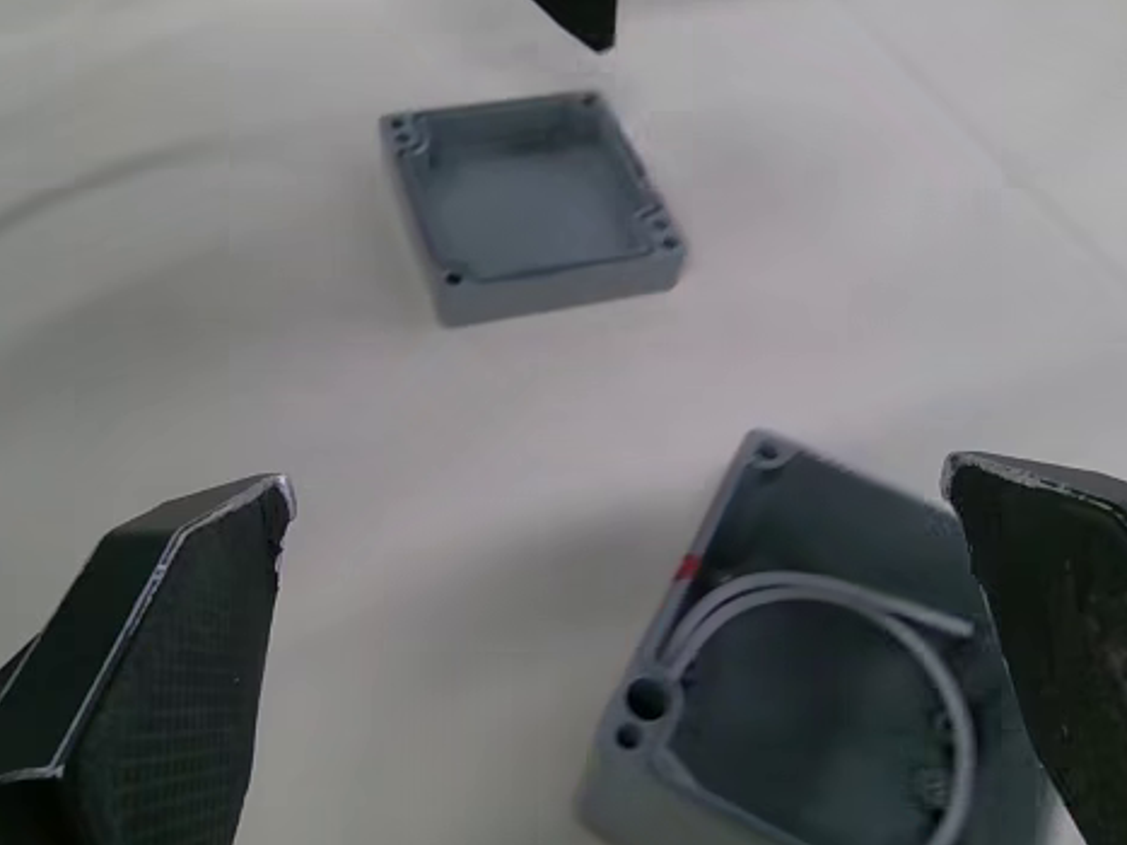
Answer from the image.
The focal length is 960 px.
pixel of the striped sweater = Not in frame
box position in the image = (831, 737)
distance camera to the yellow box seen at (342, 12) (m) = Yellow box not found
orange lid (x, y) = Can't see any orange lid
